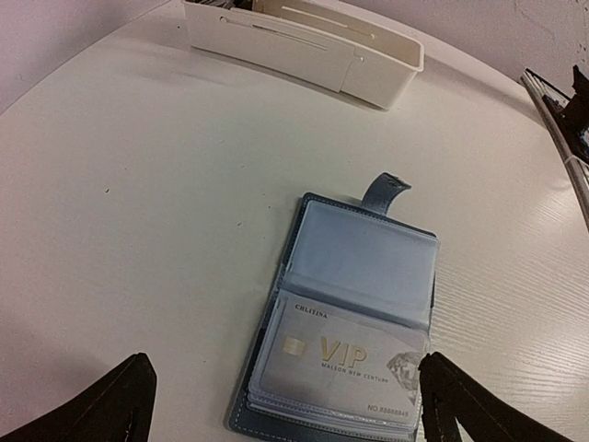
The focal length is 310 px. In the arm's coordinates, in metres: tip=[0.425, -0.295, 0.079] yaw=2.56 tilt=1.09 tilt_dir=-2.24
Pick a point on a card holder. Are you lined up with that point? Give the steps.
Card holder: pixel (342, 338)
Going straight down, the gripper lands at: (266, 392)
Error right in the image ≈ 0.042 m
Error up in the image ≈ 0.031 m
Image right, in the arm's axes = (cos(yaw), sin(yaw)) = (cos(2.56), sin(2.56)) = (-0.836, 0.549)
Image up, in the arm's axes = (-sin(yaw), cos(yaw)) = (-0.549, -0.836)
Move = error right * image right + error up * image up = 0.042 * (-0.836, 0.549) + 0.031 * (-0.549, -0.836) = (-0.052, -0.003) m
New position = tip + move = (0.425, -0.295) + (-0.052, -0.003) = (0.373, -0.298) m
Distance to move = sqrt((-0.052)^2 + (-0.003)^2) = 0.052 m
Lined up (within 0.02 m)? 0.052 >= 0.02, so no
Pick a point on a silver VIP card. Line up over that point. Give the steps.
Silver VIP card: pixel (338, 359)
Going straight down, the gripper lands at: (266, 392)
Error right in the image ≈ 0.038 m
Error up in the image ≈ 0.019 m
Image right, in the arm's axes = (cos(yaw), sin(yaw)) = (cos(2.56), sin(2.56)) = (-0.836, 0.549)
Image up, in the arm's axes = (-sin(yaw), cos(yaw)) = (-0.549, -0.836)
Move = error right * image right + error up * image up = 0.038 * (-0.836, 0.549) + 0.019 * (-0.549, -0.836) = (-0.042, 0.005) m
New position = tip + move = (0.425, -0.295) + (-0.042, 0.005) = (0.383, -0.290) m
Distance to move = sqrt((-0.042)^2 + 0.005^2) = 0.042 m
Already lined up (within 0.02 m)? 0.042 >= 0.02, so no
